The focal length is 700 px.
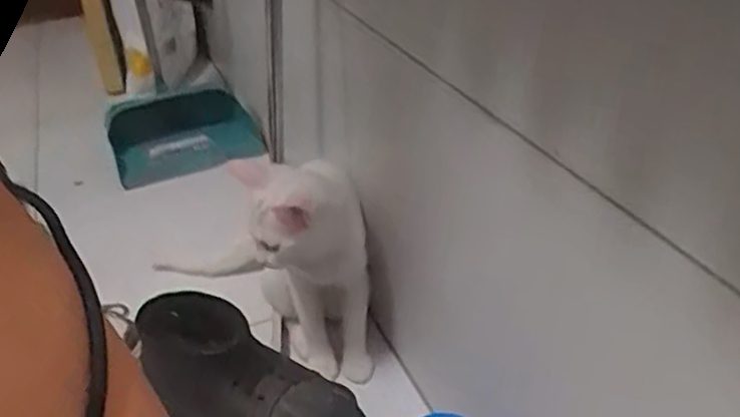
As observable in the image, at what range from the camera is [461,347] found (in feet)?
2.390

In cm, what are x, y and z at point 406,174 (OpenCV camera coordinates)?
(3.4, -3.1, 65.4)

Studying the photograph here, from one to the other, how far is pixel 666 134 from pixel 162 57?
112.8 cm

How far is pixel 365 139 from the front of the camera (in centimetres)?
69.5

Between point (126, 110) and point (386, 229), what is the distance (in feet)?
1.940

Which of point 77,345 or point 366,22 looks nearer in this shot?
point 77,345

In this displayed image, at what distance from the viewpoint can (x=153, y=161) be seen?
1.098 metres

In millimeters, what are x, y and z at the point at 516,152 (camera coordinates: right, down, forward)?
(95, -36, 456)

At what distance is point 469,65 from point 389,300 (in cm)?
39.0

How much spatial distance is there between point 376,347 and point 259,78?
0.339m

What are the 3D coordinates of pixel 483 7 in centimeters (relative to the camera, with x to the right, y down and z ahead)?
(6.1, -10.8, 37.6)

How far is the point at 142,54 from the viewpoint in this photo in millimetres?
1201

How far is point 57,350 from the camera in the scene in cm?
21.5

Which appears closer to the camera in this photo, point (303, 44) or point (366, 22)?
point (366, 22)

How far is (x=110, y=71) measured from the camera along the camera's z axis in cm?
129.4

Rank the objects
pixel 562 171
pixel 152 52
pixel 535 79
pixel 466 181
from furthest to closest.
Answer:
pixel 152 52
pixel 466 181
pixel 562 171
pixel 535 79

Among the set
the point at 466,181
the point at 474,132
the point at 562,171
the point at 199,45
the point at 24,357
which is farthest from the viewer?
the point at 199,45

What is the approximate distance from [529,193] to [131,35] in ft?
3.072

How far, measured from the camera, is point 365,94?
66.8 centimetres

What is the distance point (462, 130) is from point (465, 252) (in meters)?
0.152

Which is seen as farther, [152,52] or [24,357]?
[152,52]

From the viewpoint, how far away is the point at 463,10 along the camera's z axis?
417 millimetres

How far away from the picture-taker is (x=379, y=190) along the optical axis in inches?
28.08
